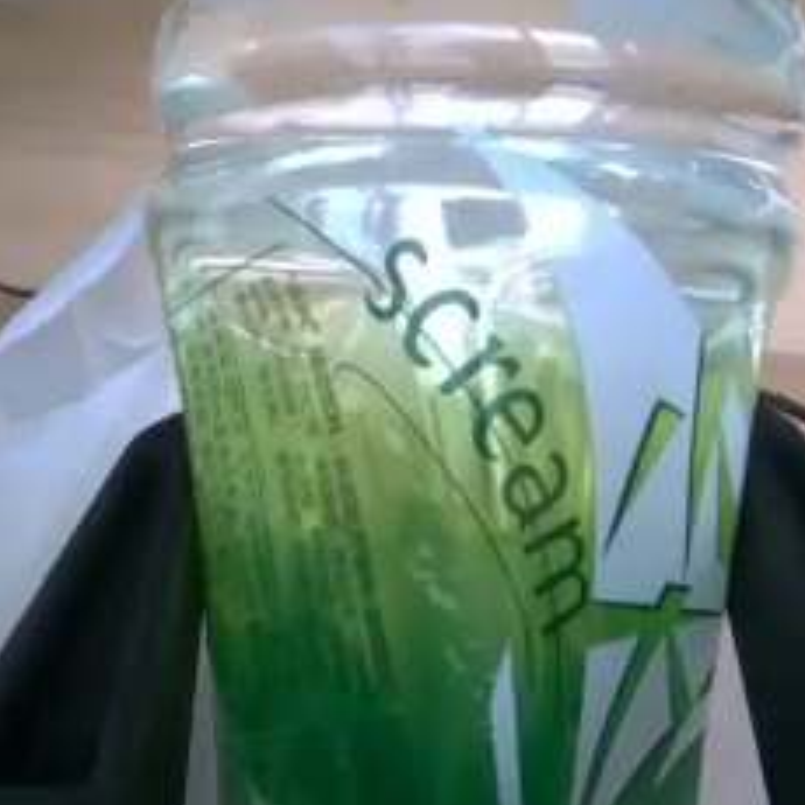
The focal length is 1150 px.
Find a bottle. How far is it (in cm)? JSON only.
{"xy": [481, 64], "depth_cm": 9.2}
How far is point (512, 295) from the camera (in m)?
0.095
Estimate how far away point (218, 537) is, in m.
0.109
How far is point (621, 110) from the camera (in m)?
0.094
